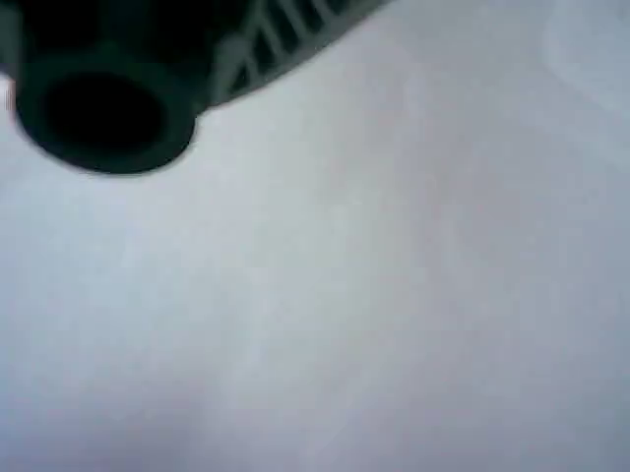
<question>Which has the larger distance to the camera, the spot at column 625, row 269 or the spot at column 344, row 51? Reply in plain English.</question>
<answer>The spot at column 625, row 269 is the farther one.</answer>
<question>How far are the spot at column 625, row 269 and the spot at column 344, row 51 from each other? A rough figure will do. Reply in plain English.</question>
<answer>They're about 16 centimeters apart.</answer>
